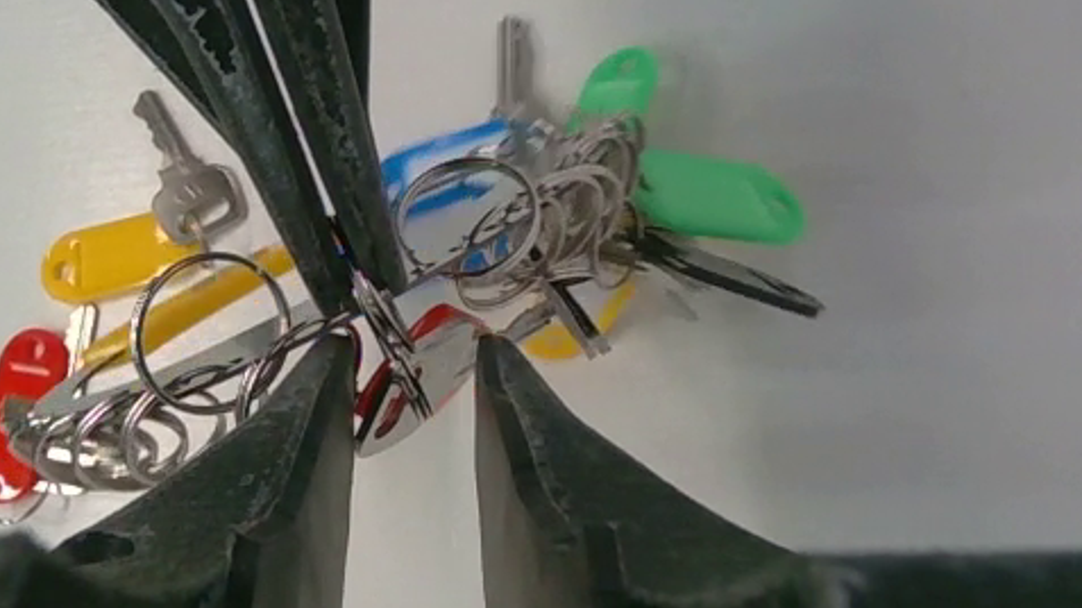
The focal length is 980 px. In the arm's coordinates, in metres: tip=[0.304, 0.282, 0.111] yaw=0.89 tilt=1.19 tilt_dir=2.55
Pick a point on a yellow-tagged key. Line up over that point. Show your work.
Yellow-tagged key: pixel (107, 257)
Spot straight below the gripper: (413, 358)
Error right in the image ≈ -0.112 m
Error up in the image ≈ 0.049 m
Image right, in the arm's axes = (cos(yaw), sin(yaw)) = (cos(0.89), sin(0.89)) = (0.629, 0.777)
Image up, in the arm's axes = (-sin(yaw), cos(yaw)) = (-0.777, 0.629)
Move = error right × image right + error up × image up = -0.112 × (0.629, 0.777) + 0.049 × (-0.777, 0.629) = (-0.109, -0.056) m
Target = tip + move = (0.304, 0.282) + (-0.109, -0.056) = (0.195, 0.226) m
Distance to move = √((-0.109)² + (-0.056)²) = 0.123 m
Lined up already (within 0.02 m)? 0.123 ≥ 0.02, so no
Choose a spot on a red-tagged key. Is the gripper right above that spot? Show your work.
Red-tagged key: pixel (32, 364)
Spot straight below the gripper: (413, 358)
Error right in the image ≈ -0.133 m
Error up in the image ≈ 0.020 m
Image right, in the arm's axes = (cos(yaw), sin(yaw)) = (cos(0.89), sin(0.89)) = (0.629, 0.777)
Image up, in the arm's axes = (-sin(yaw), cos(yaw)) = (-0.777, 0.629)
Move = error right × image right + error up × image up = -0.133 × (0.629, 0.777) + 0.020 × (-0.777, 0.629) = (-0.099, -0.091) m
Target = tip + move = (0.304, 0.282) + (-0.099, -0.091) = (0.205, 0.191) m
Distance to move = √((-0.099)² + (-0.091)²) = 0.134 m
Lined up (within 0.02 m)? 0.134 ≥ 0.02, so no
